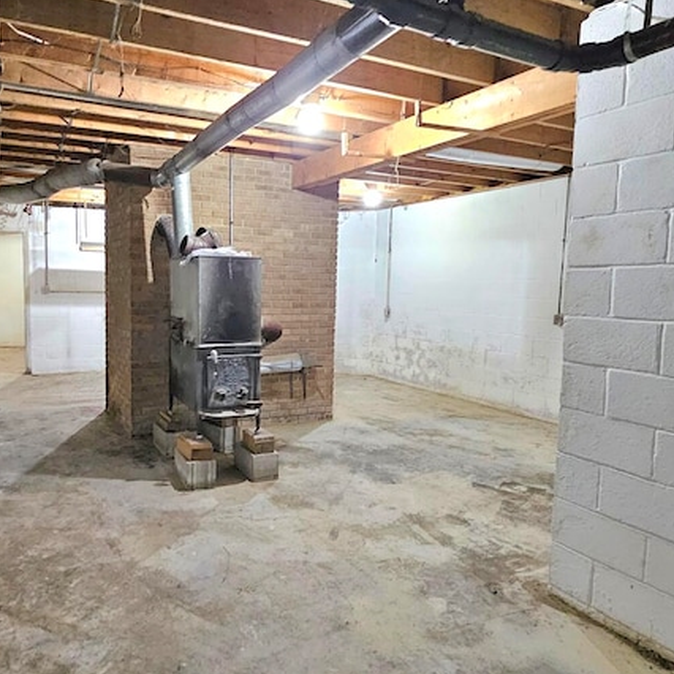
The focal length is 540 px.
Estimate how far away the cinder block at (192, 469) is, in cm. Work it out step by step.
Opposite edges: (174, 471), (216, 471)
Physical size ~ 28.1 cm
Size in the image = 216 - 174 = 42 px
Distance from the camera = focal length * physical size / size in the image = 540 * 28.1 / 42 = 361.3 cm
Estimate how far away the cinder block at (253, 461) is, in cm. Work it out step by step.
Opposite edges: (234, 462), (278, 462)
Physical size ~ 30.5 cm
Size in the image = 278 - 234 = 44 px
Distance from the camera = focal length * physical size / size in the image = 540 * 30.5 / 44 = 374.3 cm
